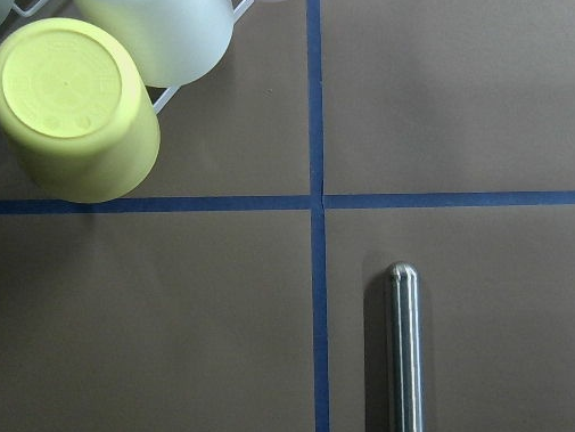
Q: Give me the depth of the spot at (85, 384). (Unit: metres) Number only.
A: 0.358
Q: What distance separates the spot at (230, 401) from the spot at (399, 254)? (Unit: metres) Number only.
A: 0.153
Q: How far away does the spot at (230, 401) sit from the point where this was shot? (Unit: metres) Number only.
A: 0.361
